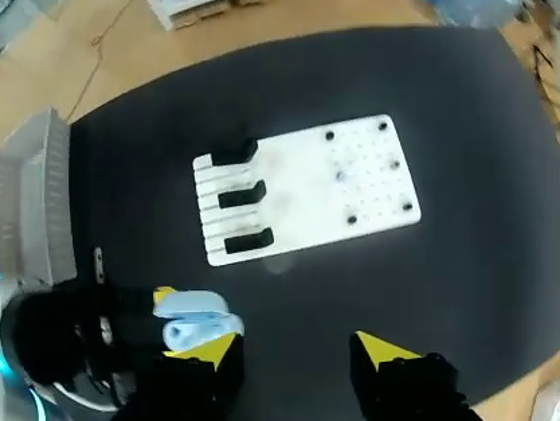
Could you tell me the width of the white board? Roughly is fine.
The real-world width of the white board is close to 6 inches.
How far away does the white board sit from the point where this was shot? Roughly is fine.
The z-distance from the camera to the white board is 15 inches.
